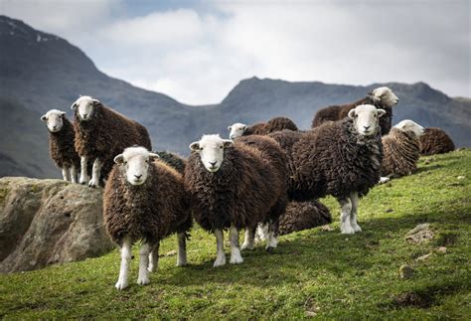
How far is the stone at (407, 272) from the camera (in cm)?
1027.3
